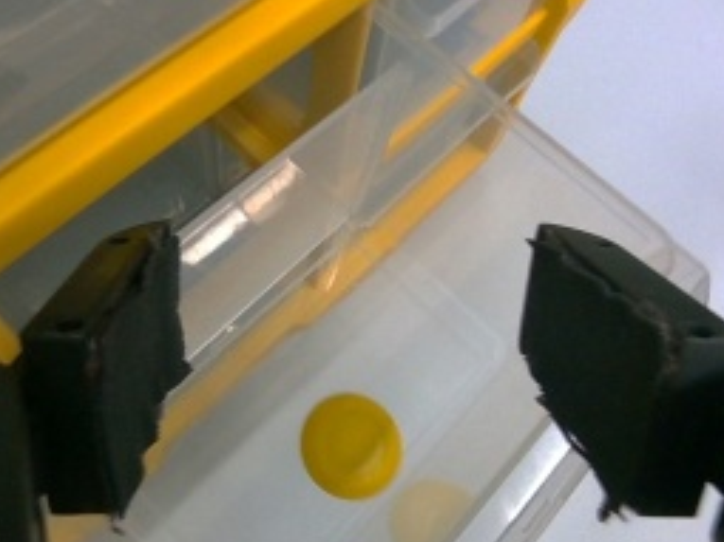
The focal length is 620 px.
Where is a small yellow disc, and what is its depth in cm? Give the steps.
Pixel: (350, 449)
Edges: (352, 395), (352, 498)
Apparent size = 498 - 395 = 103 px
Real size ~ 2.7 cm
Distance from the camera = focal length * real size / apparent size = 620 * 2.7 / 103 = 16.3 cm
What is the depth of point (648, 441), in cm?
7.2
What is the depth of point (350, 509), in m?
0.28
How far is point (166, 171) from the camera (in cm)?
32.7
